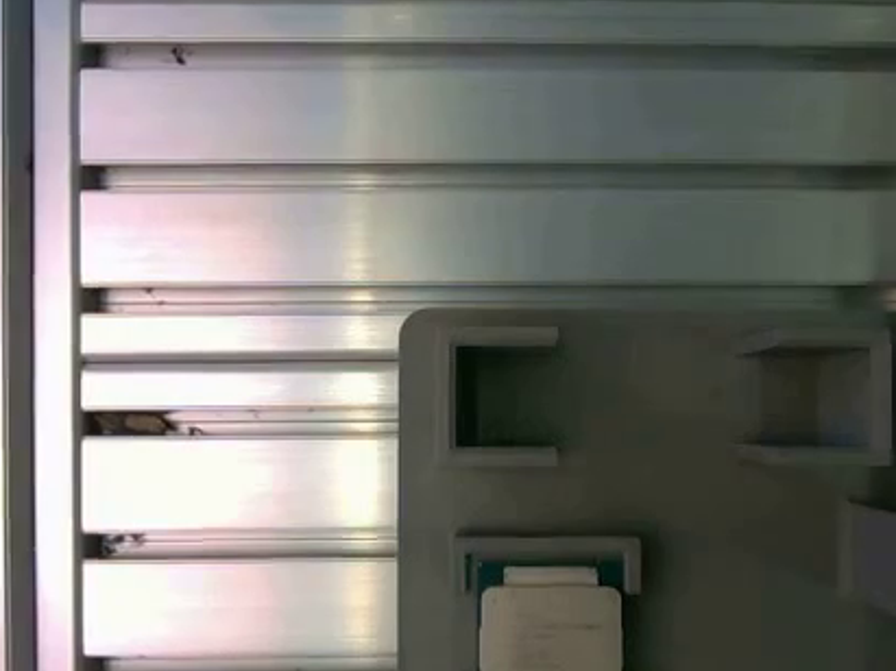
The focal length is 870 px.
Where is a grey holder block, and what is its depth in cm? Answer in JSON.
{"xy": [818, 380], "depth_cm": 27.5}
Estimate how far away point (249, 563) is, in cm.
27.8
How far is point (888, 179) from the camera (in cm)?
28.5
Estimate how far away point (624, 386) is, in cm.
27.5
